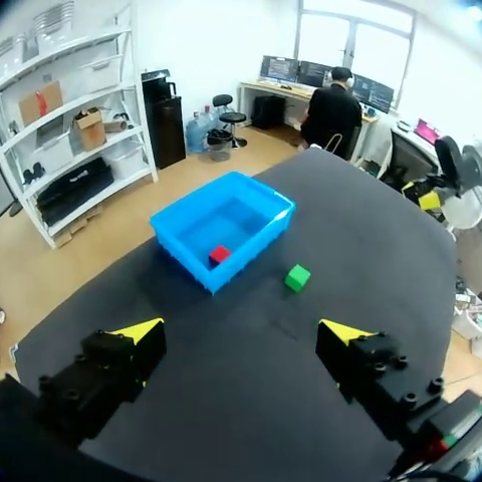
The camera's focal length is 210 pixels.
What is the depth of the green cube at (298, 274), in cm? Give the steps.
True size: about 4.1 cm
Edges: (290, 287), (304, 268)
Apparent size = sqrt((304 - 290)^2 + (287 - 268)^2) = 24 px
Depth = focal length * true size / apparent size = 210 * 4.1 / 24 = 35.9 cm
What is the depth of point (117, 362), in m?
0.06
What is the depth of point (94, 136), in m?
1.04
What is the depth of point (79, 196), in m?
1.28
